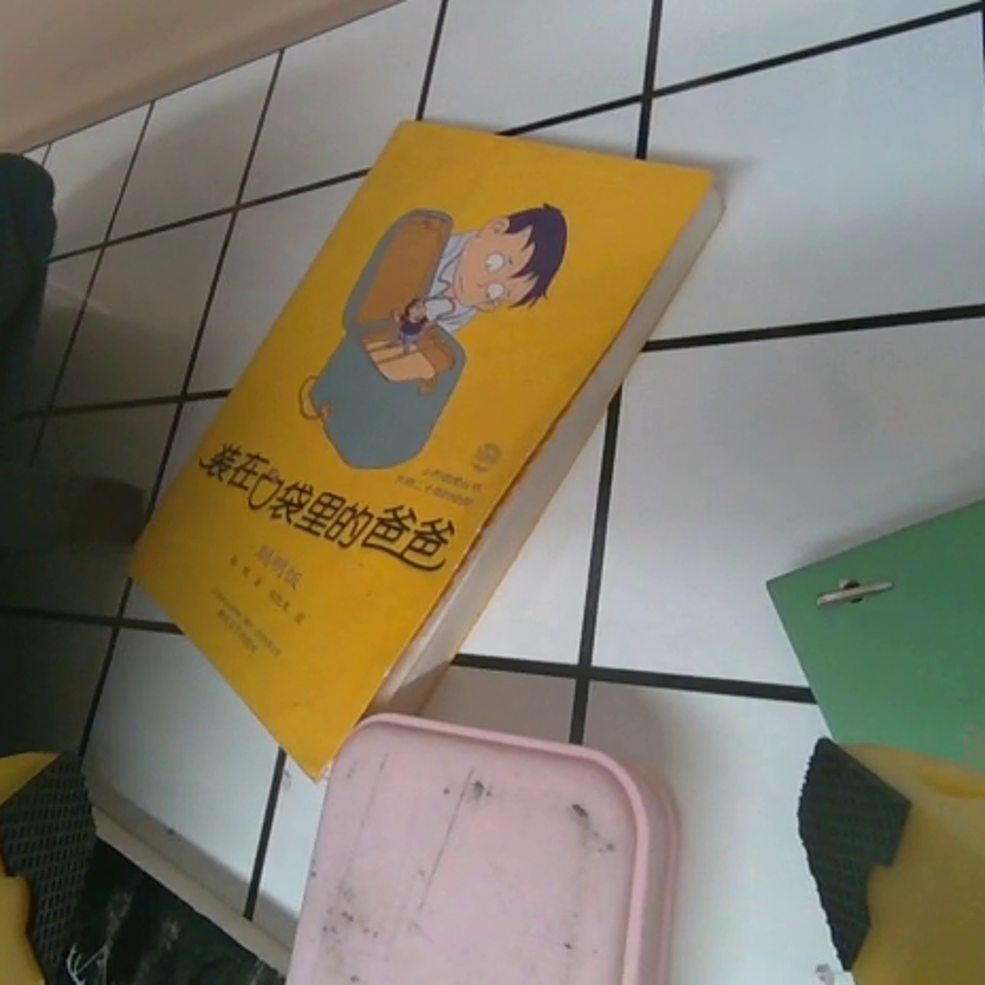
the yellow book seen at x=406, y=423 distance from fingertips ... 188mm
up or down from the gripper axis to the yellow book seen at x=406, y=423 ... down
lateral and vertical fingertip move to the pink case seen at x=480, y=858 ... right: 10mm; down: 93mm
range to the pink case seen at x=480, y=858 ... 195mm
